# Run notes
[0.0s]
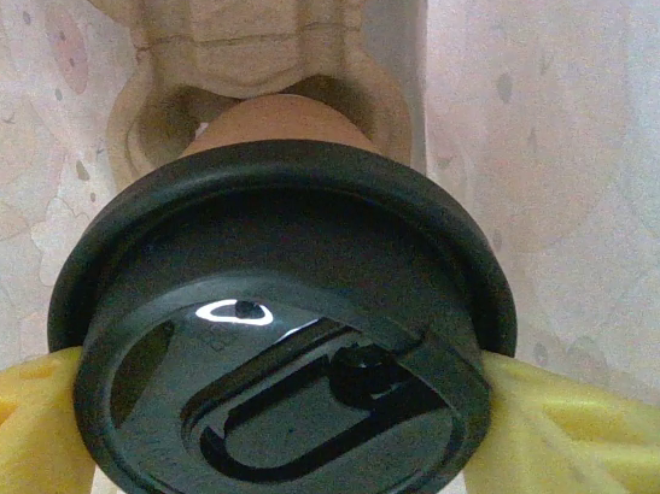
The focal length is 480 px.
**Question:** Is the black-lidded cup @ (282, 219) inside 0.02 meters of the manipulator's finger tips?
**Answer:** no

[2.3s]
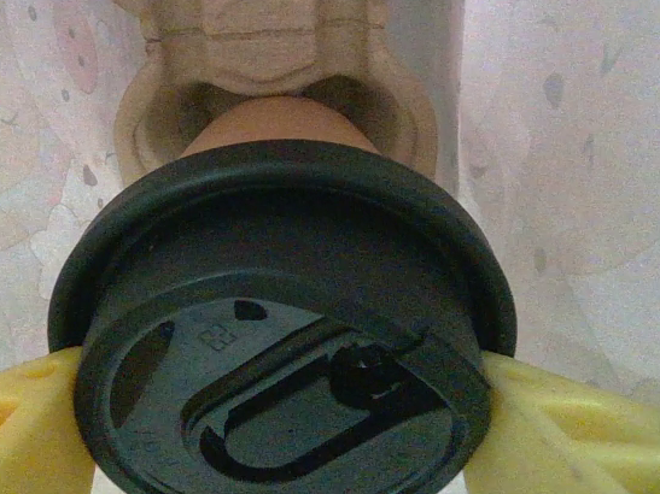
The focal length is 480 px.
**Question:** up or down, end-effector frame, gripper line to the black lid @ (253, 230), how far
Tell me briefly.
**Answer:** You need 0.037 meters up.

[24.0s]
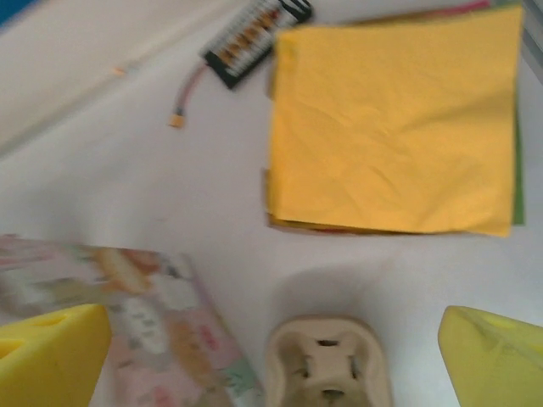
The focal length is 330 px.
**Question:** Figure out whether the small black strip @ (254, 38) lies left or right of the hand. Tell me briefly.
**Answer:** The small black strip @ (254, 38)? left.

